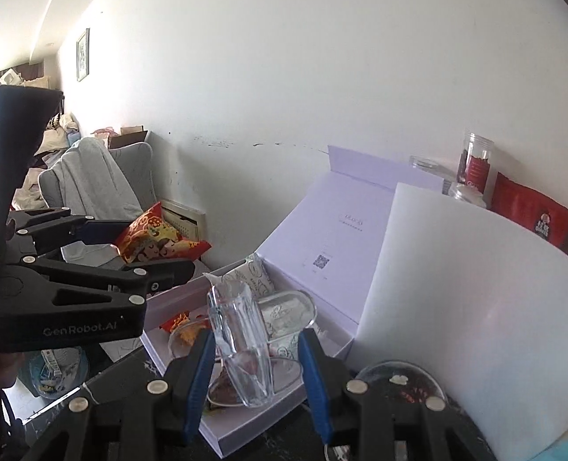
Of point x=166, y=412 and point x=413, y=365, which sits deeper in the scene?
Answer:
point x=413, y=365
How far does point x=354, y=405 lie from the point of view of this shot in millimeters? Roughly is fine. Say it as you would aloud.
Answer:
sixty-five millimetres
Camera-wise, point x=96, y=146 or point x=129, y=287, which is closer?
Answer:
point x=129, y=287
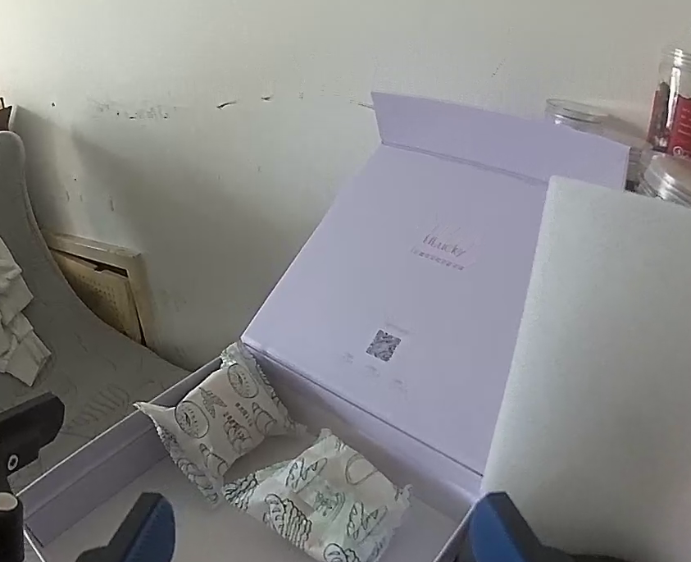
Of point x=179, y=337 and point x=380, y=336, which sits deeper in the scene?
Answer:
point x=179, y=337
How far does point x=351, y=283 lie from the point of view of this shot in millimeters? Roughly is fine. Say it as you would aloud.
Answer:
three hundred eighty-seven millimetres
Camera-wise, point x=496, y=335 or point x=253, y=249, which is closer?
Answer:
point x=496, y=335
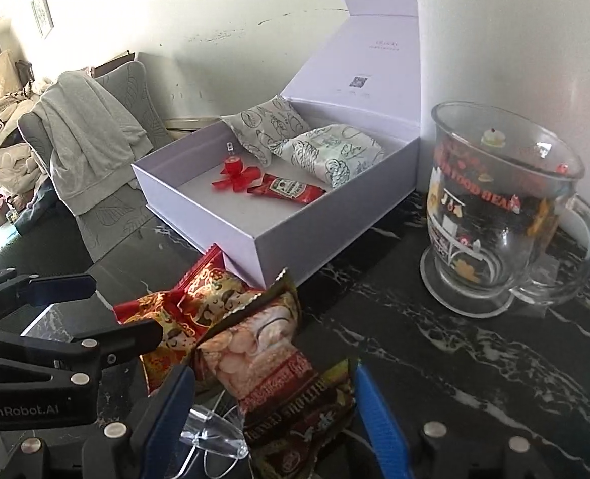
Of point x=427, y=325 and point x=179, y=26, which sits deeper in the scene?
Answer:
point x=179, y=26
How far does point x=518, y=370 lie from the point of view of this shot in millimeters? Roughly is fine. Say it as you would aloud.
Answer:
one hundred forty-five millimetres
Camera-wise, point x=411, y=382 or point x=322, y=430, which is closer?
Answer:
point x=322, y=430
